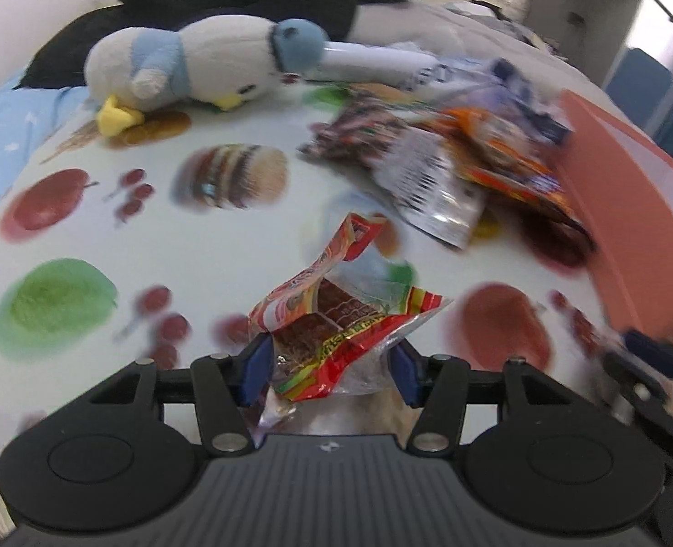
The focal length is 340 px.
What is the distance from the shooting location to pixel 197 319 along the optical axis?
0.190 m

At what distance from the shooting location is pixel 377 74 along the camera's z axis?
1.365 ft

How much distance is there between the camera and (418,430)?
0.216 ft

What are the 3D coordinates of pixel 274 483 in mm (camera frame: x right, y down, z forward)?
(-10, 36, 50)

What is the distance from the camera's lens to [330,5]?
474 mm

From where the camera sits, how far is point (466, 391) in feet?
0.271

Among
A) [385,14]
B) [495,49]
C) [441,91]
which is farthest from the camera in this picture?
[495,49]

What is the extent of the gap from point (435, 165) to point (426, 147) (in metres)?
0.018

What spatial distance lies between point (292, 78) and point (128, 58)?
0.784 feet

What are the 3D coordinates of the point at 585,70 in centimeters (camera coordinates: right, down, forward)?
(149.8, -118.5, 134.2)

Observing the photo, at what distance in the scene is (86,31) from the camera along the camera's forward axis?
355mm

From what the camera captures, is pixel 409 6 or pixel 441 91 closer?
pixel 441 91

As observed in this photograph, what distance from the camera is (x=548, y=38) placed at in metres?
1.415

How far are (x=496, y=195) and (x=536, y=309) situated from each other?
14.0cm

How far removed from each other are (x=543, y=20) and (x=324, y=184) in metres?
2.171

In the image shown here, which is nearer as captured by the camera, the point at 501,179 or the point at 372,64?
the point at 501,179

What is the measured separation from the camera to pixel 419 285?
0.240 metres

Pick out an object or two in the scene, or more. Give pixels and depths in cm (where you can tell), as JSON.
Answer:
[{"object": "white tube", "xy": [368, 60], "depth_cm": 40.0}, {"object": "food-print tablecloth", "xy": [104, 231], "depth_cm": 21.7}, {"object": "orange box", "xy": [628, 213]}, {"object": "plush penguin", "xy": [195, 62], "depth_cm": 27.1}]
